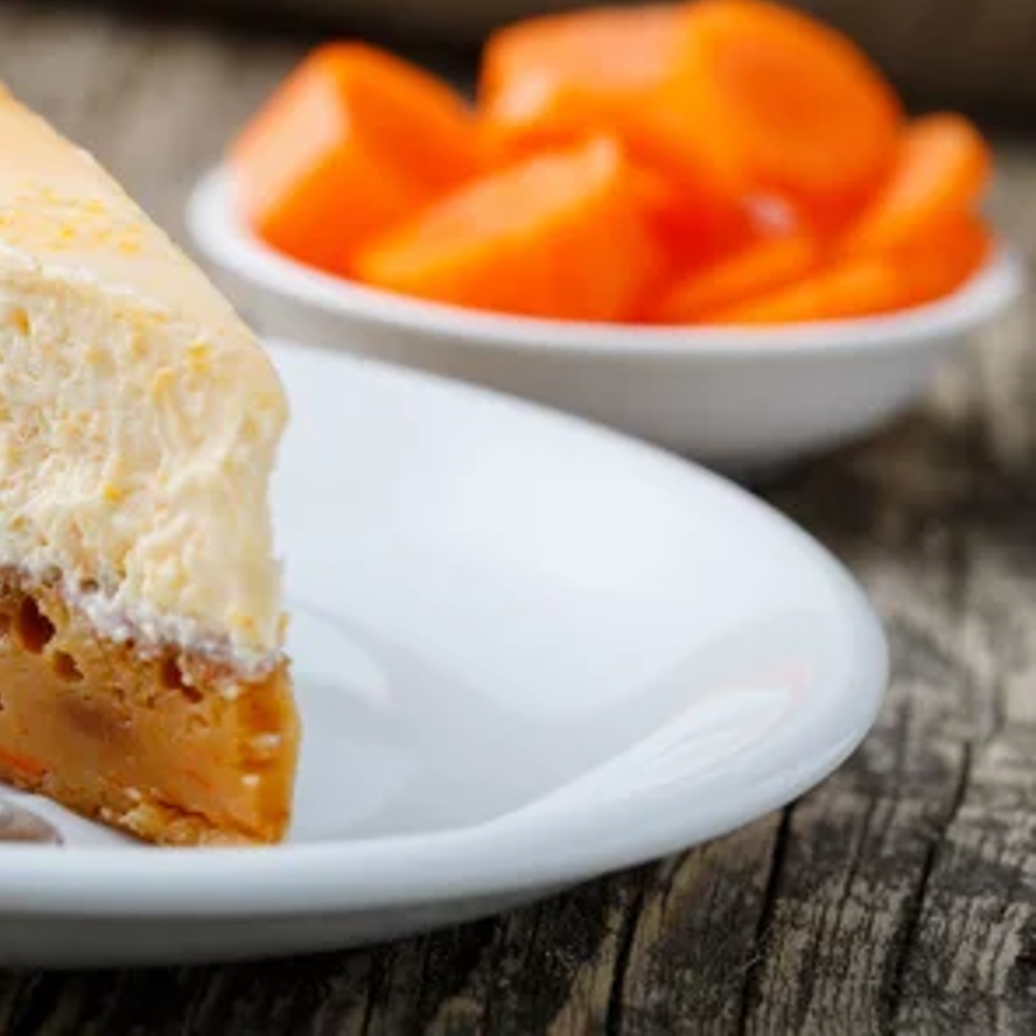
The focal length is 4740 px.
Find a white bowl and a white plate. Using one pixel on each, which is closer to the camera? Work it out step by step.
White bowl: at (624, 365), depth ≈ 60.7 cm
White plate: at (411, 635), depth ≈ 52.4 cm
Comparison: 52.4 < 60.7
Answer: white plate
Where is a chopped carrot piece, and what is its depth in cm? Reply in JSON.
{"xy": [530, 239], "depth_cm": 62.2}
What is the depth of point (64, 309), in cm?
48.0
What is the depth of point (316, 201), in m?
0.644
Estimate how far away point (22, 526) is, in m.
0.490
